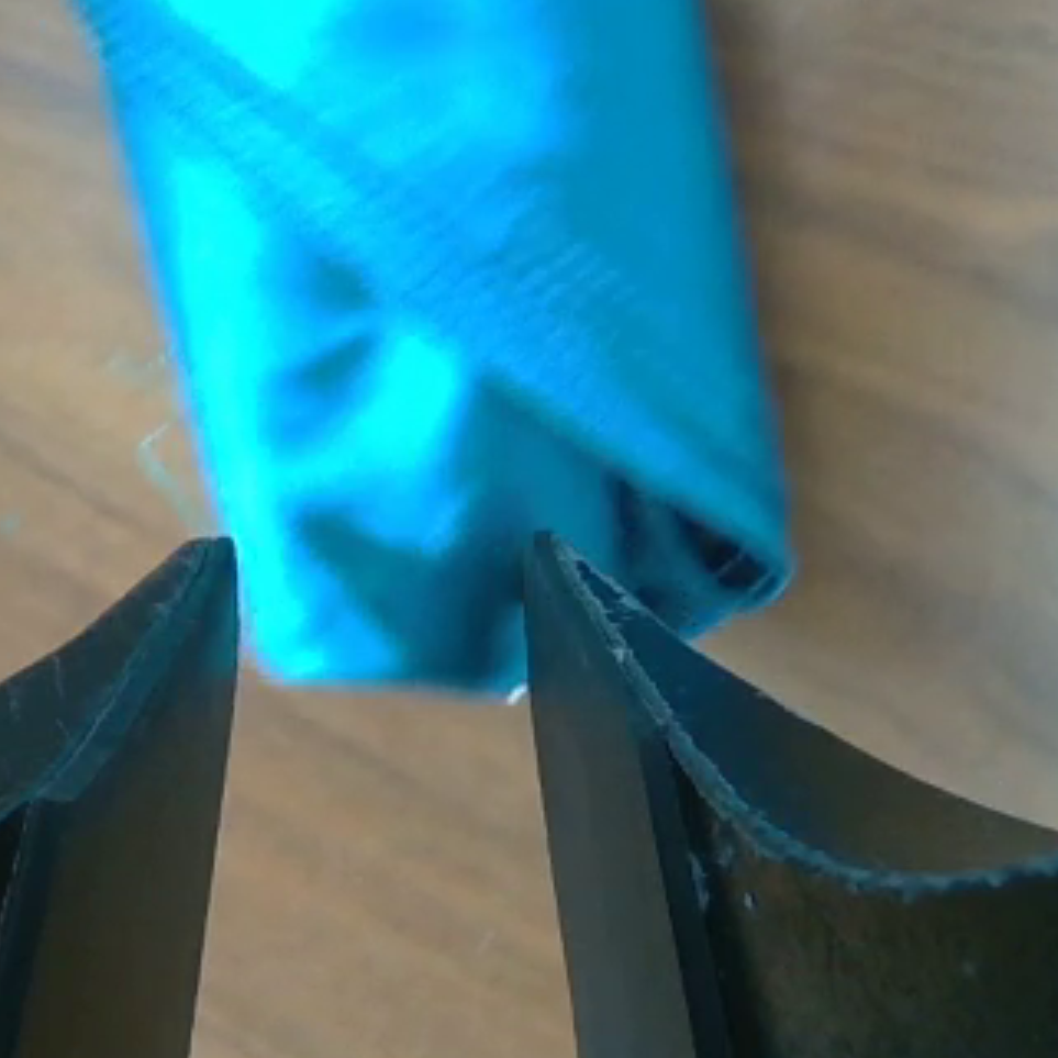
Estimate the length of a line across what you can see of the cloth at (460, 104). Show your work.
Actual span ≈ 6.9 cm
Endpoints: (131, 163), (709, 61)
Apparent span = √((709 - 131)² + (163 - 61)²) = 587 px
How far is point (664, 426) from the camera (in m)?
0.145
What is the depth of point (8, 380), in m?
0.212
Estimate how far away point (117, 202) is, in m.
0.191
